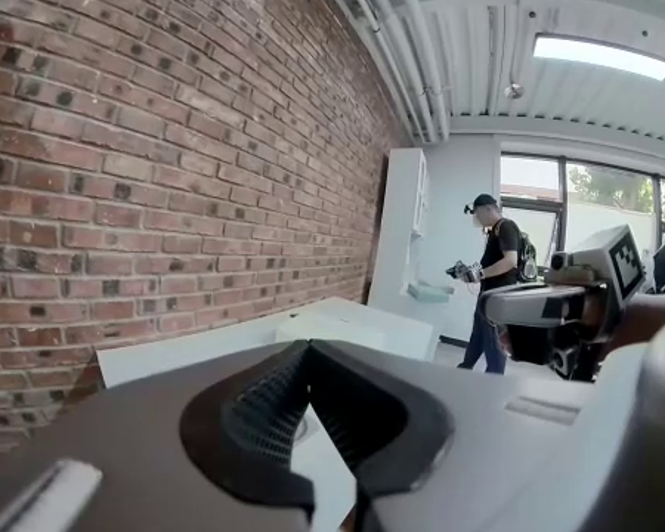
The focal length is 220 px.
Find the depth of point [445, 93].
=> 203.2 cm
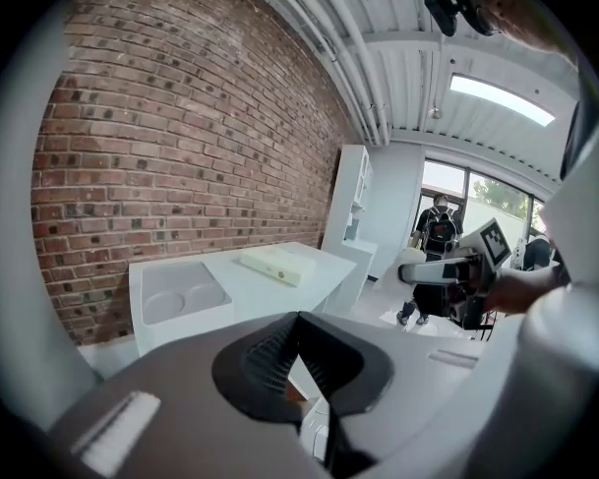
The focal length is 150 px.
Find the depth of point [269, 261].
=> 65.4 cm
